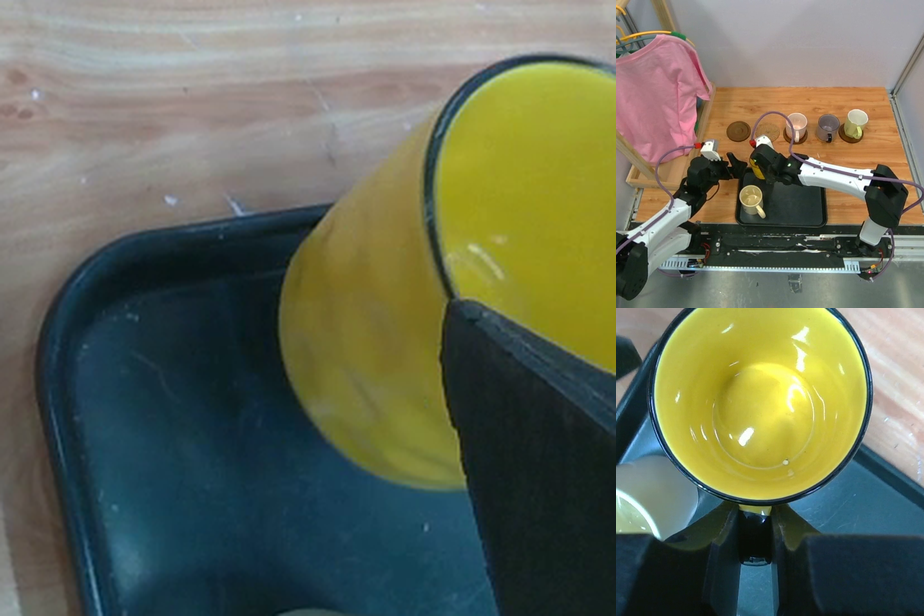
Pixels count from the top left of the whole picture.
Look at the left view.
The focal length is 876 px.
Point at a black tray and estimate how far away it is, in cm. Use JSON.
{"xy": [110, 529], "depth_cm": 23.1}
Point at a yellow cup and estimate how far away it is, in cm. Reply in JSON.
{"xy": [532, 262], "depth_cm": 23.0}
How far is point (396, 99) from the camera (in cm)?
32.1
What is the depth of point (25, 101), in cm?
25.3
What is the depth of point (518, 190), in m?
0.226
